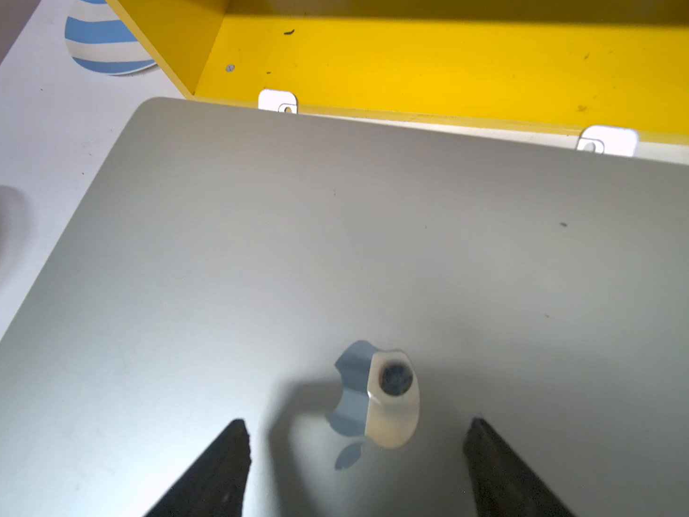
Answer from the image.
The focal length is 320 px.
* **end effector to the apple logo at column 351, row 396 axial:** 0.014 meters.
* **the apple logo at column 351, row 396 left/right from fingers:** Left by 0.003 meters.
